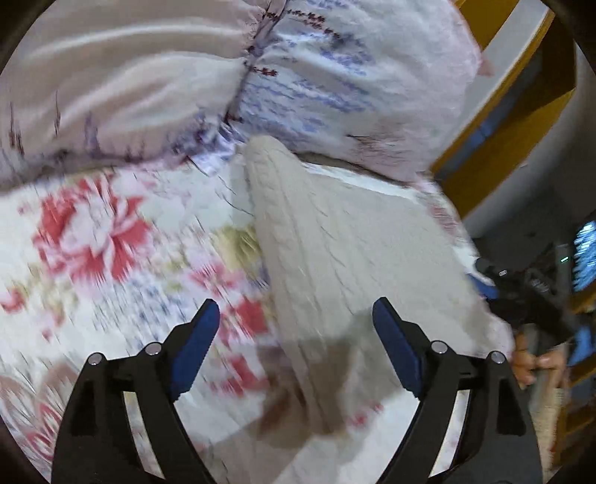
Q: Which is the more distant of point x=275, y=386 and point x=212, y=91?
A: point x=212, y=91
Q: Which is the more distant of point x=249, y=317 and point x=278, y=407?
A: point x=249, y=317
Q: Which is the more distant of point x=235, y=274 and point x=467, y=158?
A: point x=467, y=158
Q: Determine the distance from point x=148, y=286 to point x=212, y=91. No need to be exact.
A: 7 inches
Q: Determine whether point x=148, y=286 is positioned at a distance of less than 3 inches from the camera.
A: no
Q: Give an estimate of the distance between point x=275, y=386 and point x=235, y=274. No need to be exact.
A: 3 inches
